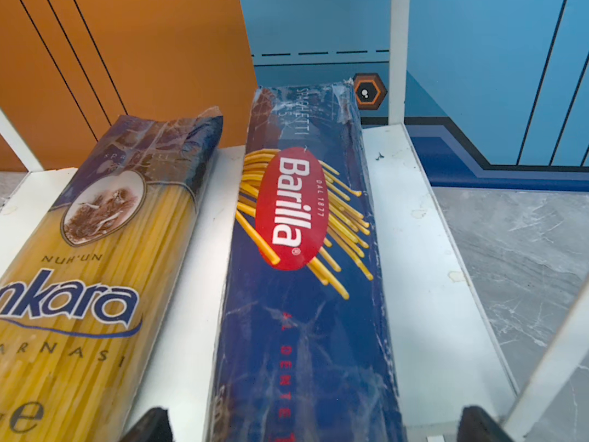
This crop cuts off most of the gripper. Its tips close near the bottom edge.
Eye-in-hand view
Q1. To aim straight at the dark blue Barilla bag at pixel column 301, row 294, how far up or down in the tool frame should the gripper travel (inches)?
A1. Estimate: 0.3 in up.

Q2. How far across, left or right, is the dark blue Barilla bag at pixel column 301, row 294 from the jaws (inches)?
A2. My estimate is 0.3 in left.

Q3. By how much should the gripper move forward to bring its tips level with the dark blue Barilla bag at pixel column 301, row 294 (inches)?
A3. Close to 1.6 in.

